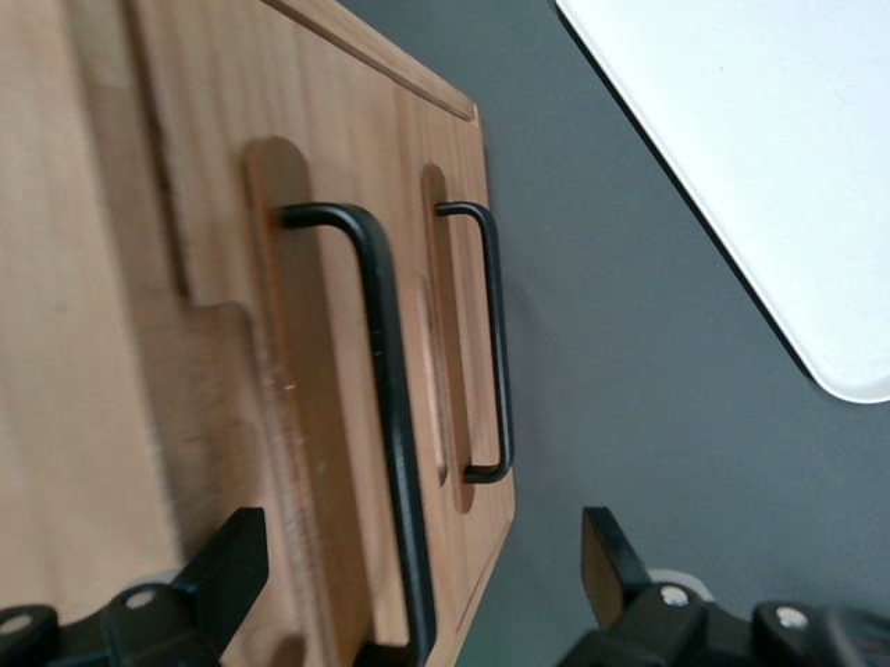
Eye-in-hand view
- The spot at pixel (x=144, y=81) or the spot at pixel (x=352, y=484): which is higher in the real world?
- The spot at pixel (x=144, y=81).
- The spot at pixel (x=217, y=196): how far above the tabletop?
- 30.7 cm.
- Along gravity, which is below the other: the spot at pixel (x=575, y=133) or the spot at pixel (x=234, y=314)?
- The spot at pixel (x=575, y=133).
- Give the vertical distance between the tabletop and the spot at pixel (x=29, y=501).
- 34.4 cm.
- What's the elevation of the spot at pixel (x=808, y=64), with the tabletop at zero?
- 0.0 cm.
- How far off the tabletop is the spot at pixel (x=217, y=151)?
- 30.4 cm.
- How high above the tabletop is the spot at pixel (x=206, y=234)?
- 31.3 cm.
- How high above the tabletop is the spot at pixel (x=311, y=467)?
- 29.1 cm.
